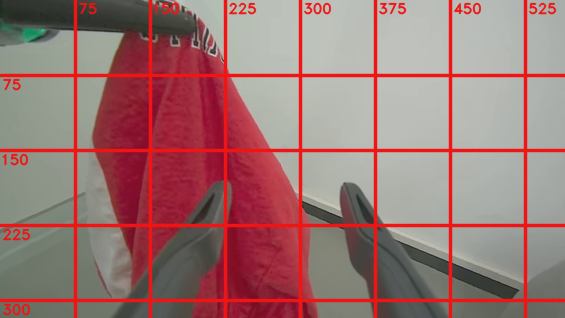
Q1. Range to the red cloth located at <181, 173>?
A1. The red cloth located at <181, 173> sits about 14.8 cm away.

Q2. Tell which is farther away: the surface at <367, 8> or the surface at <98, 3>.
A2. The surface at <367, 8> is further.

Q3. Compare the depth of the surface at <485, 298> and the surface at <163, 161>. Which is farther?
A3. That's the surface at <485, 298>.

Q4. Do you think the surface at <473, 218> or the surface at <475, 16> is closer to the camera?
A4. The surface at <475, 16> is closer to the camera.

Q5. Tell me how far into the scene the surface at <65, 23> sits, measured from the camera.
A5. 11.6 cm or so.

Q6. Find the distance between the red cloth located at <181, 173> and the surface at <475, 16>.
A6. I get 60.4 cm.

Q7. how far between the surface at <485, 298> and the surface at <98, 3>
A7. Approximately 82.9 cm.

